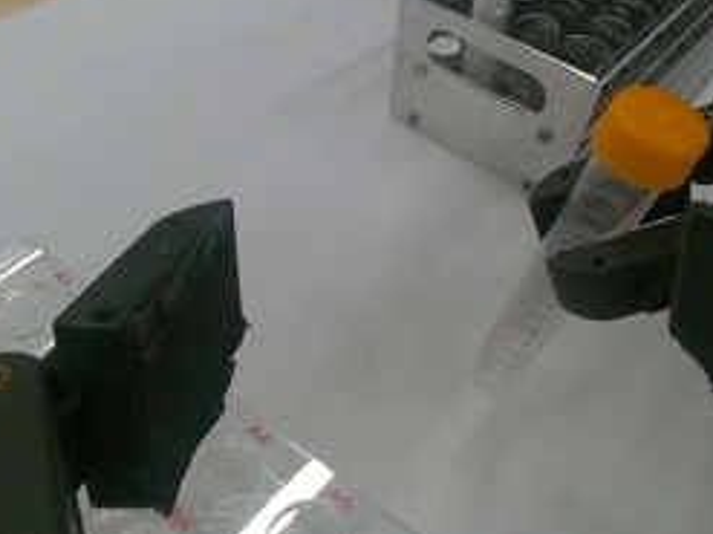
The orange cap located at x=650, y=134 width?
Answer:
0.020 m
